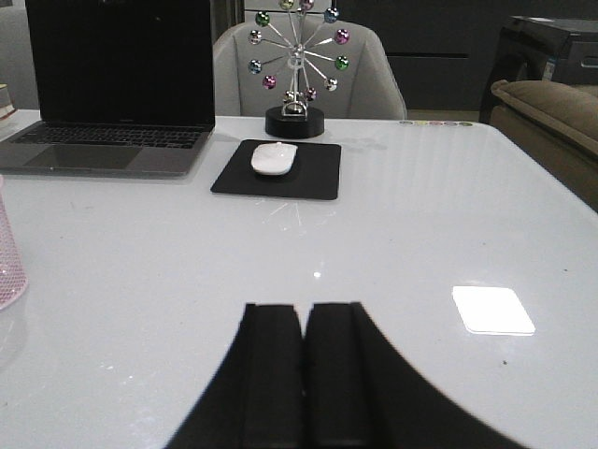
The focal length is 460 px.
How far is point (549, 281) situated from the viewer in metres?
0.43

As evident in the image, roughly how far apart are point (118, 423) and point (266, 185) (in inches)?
14.39

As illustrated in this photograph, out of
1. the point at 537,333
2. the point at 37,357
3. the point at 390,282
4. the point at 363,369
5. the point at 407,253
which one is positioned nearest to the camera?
the point at 363,369

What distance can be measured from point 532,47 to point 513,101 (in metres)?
0.47

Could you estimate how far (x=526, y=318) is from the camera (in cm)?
38.8

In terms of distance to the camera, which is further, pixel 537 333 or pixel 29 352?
pixel 537 333

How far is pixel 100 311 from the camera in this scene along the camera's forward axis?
1.258ft

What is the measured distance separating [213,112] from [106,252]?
0.40 m

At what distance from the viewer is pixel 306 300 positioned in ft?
1.31

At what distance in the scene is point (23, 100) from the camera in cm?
115.2

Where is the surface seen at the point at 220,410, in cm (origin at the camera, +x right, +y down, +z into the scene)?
(-1.2, 3.2, 7.5)

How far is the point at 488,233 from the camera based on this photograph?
1.679ft

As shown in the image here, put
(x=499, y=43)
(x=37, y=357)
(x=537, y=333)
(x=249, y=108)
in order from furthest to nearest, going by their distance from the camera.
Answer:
(x=499, y=43), (x=249, y=108), (x=537, y=333), (x=37, y=357)

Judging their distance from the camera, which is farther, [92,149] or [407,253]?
[92,149]

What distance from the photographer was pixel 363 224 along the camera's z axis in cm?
52.5

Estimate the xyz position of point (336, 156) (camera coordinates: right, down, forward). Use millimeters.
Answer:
(63, -88, 708)

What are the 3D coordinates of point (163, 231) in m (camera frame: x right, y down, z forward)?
(-0.144, 0.019, 0.500)

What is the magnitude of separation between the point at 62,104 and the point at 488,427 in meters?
0.88

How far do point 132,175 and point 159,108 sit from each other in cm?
21.5

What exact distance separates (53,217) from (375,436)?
53.1cm

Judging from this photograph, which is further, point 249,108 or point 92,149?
point 249,108

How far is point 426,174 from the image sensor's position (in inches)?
25.87

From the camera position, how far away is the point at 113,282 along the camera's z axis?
0.42m
